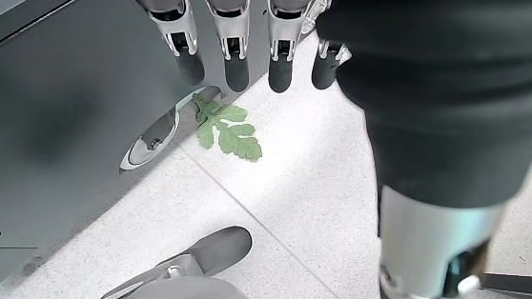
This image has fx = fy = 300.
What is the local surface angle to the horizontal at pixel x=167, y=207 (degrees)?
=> 0
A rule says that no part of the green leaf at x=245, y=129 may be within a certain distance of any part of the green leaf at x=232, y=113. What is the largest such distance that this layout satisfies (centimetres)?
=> 1
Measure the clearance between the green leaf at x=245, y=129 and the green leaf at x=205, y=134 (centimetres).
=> 4
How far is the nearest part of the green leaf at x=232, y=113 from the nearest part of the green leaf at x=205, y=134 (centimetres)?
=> 2
